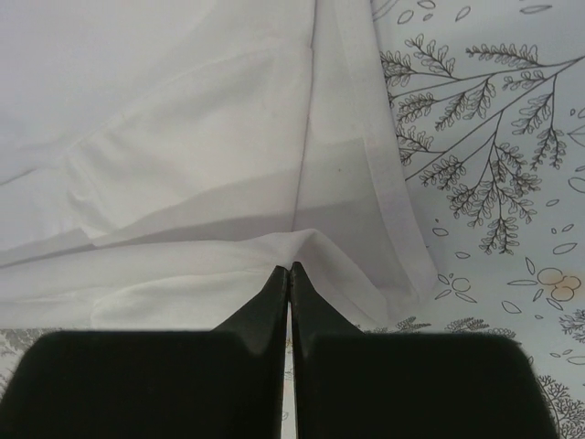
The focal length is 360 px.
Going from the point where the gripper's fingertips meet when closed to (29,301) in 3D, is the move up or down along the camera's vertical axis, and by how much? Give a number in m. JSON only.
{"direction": "down", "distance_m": 0.048}

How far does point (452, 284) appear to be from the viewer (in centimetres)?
17.6

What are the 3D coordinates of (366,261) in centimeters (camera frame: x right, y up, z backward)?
(3.9, -2.0, -18.7)

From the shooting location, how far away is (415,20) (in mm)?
143

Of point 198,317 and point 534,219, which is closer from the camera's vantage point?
point 534,219

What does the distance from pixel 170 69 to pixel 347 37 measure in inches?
3.86

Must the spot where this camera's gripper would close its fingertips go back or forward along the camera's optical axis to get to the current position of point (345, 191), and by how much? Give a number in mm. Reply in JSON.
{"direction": "forward", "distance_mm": 29}

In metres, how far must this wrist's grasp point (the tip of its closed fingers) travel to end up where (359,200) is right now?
0.054

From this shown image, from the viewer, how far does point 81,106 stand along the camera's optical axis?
0.744ft

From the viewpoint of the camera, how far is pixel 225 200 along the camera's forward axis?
20.5 centimetres

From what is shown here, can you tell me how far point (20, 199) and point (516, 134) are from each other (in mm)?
341

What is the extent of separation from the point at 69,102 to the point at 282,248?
178 mm

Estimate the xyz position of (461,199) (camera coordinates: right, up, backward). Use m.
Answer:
(0.076, 0.011, -0.161)

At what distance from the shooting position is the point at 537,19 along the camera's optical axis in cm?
12.9

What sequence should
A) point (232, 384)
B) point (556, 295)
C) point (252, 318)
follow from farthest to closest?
point (556, 295) > point (252, 318) > point (232, 384)

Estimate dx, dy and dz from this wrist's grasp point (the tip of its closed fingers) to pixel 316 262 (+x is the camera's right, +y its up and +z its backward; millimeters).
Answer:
(13, 0, -26)

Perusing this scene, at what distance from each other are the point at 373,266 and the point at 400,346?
157mm

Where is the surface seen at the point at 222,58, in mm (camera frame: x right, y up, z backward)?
(-35, 83, -180)

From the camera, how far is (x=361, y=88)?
159mm

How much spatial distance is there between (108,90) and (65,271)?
143mm

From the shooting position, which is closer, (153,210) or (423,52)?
(423,52)

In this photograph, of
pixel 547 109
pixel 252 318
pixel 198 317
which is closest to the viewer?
pixel 252 318

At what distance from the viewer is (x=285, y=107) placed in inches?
6.91

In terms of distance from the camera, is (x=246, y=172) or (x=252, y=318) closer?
(x=252, y=318)

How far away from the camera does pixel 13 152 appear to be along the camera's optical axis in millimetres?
263

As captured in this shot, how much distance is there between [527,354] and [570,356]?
0.017m

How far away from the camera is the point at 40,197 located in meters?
0.275
